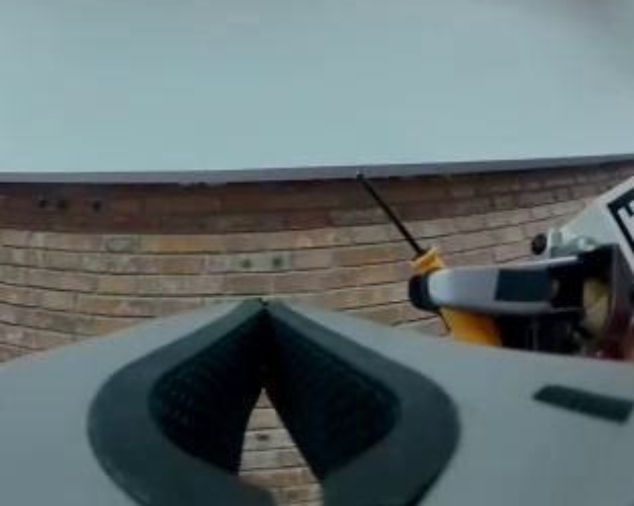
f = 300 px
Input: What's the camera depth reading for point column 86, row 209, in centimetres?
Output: approx. 75.6 cm
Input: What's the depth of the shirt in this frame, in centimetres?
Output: shirt not found
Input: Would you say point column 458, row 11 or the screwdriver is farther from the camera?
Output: point column 458, row 11
